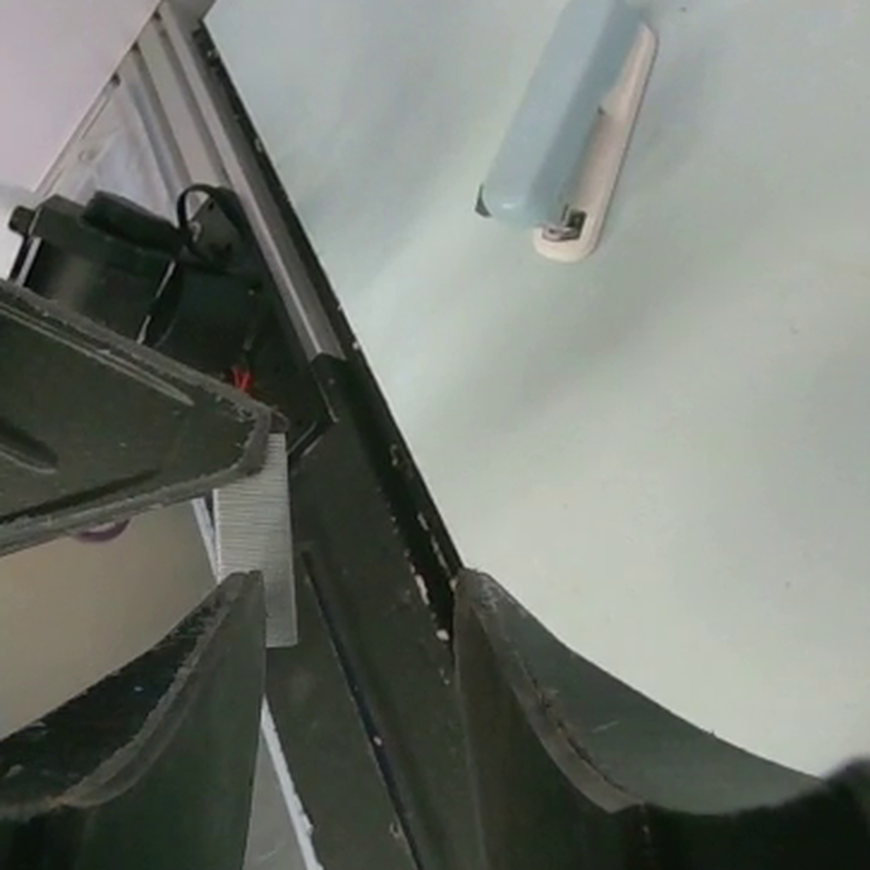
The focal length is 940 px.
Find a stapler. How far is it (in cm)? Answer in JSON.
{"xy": [571, 123], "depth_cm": 38.0}
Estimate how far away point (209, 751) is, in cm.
9.4
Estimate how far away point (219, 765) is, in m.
0.099
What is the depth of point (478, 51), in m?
0.481
